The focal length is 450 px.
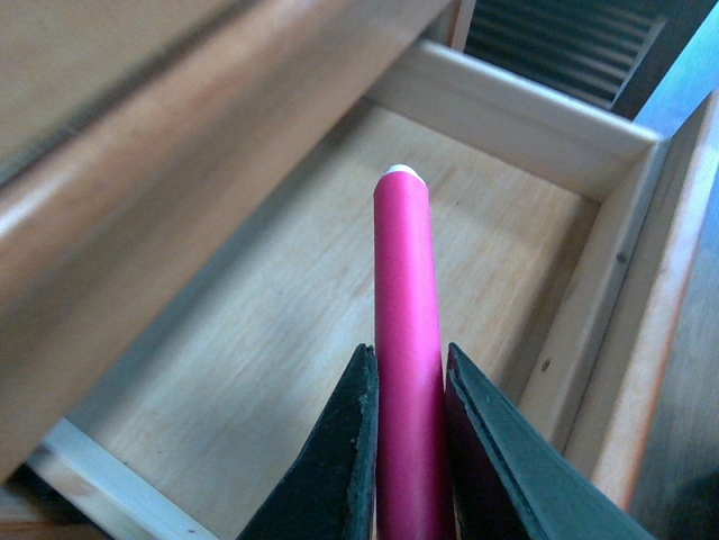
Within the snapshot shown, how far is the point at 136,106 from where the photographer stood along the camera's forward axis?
0.114m

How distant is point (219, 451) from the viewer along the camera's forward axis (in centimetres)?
25.8

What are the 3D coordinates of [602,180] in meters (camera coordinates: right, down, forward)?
(0.188, -0.074, 0.343)

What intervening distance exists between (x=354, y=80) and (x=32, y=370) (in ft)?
0.601

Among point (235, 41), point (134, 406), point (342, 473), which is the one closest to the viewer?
point (342, 473)

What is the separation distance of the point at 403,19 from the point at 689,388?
62.2 cm

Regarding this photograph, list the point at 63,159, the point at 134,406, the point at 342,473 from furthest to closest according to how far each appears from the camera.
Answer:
1. the point at 134,406
2. the point at 63,159
3. the point at 342,473

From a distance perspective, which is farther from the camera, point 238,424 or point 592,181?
point 592,181

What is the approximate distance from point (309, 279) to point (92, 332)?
17.9cm

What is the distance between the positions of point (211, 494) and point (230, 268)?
146mm

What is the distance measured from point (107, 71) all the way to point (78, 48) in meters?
0.013

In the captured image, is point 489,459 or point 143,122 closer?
point 489,459

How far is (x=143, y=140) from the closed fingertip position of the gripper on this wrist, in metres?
0.086

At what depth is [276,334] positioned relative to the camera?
296 mm

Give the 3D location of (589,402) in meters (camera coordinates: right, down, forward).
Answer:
(0.104, 0.057, 0.201)

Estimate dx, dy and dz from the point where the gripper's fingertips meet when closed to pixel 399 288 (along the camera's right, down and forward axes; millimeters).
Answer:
(1, -18, 4)

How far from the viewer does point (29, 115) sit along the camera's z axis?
0.358 ft

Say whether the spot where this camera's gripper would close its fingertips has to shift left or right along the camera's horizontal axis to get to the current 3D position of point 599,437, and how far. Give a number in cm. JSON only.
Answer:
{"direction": "right", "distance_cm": 8.5}

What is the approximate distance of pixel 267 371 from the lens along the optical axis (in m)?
0.284

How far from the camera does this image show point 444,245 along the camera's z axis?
1.108 ft

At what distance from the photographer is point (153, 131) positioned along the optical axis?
11.6cm

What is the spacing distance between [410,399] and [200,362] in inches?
8.88

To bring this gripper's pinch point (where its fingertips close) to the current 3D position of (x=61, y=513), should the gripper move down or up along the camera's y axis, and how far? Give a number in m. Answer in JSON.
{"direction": "down", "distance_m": 0.081}

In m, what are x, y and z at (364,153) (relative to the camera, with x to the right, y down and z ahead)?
(0.005, -0.104, 0.379)

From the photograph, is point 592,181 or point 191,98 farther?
point 592,181

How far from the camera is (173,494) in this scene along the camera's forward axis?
0.804 ft

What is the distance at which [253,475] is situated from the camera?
0.829 feet
